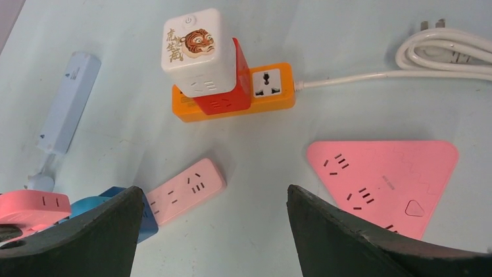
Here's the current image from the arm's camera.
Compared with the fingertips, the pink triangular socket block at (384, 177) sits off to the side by 16.8 cm to the right.
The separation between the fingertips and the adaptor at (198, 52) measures 13.9 cm.
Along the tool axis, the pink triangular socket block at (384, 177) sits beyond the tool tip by 8.0 cm.
